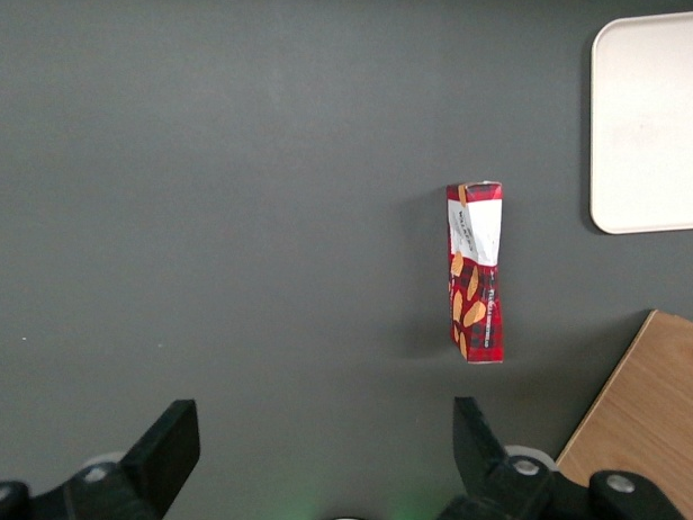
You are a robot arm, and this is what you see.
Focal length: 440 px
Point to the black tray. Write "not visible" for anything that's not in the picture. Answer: not visible
the depth at the point at <422, 269> (inches)? A rough figure will do. Reply in plain English. Answer: 24 inches.
So how far away from us is the tray in this picture (inches)? A rough figure will do. Reply in plain English. Write "not visible" for anything that's not in the picture. Answer: I'd say 22 inches.
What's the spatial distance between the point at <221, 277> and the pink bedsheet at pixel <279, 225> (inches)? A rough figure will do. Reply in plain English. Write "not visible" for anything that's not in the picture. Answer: not visible
Based on this photo, what's the distance between the point at <509, 185> and the point at <581, 498> (inches)? A rough figure will do. Reply in plain English. Answer: About 21 inches apart.
